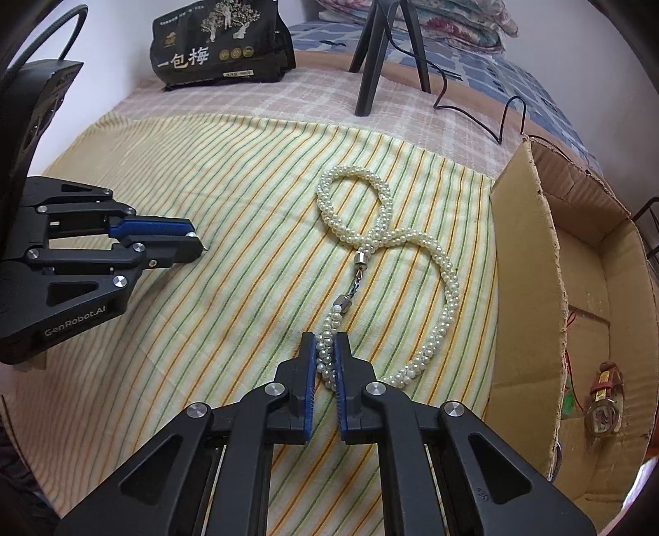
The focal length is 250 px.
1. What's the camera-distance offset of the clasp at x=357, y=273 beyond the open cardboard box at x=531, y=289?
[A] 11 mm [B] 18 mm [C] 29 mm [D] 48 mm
D
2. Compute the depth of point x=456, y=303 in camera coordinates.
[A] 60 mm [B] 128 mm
B
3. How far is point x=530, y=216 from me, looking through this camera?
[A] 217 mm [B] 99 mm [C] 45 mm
B
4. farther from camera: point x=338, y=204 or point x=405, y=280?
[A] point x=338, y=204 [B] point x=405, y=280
A
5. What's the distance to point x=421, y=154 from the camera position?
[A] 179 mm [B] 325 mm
A
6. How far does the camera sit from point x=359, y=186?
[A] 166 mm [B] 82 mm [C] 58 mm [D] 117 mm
A
